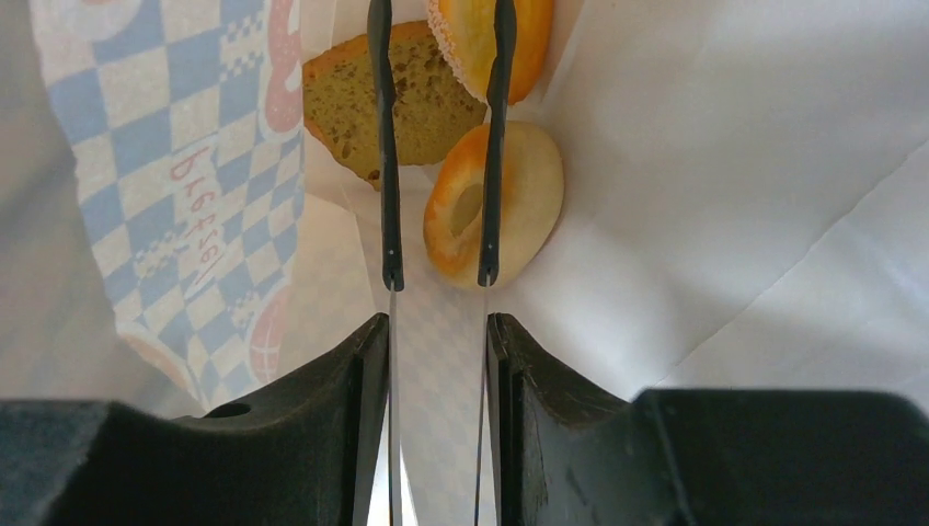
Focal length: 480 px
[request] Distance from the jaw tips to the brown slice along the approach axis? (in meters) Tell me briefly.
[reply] About 0.16m, forward only.
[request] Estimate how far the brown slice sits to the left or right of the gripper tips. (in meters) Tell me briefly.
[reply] Best guess: 0.05m left.
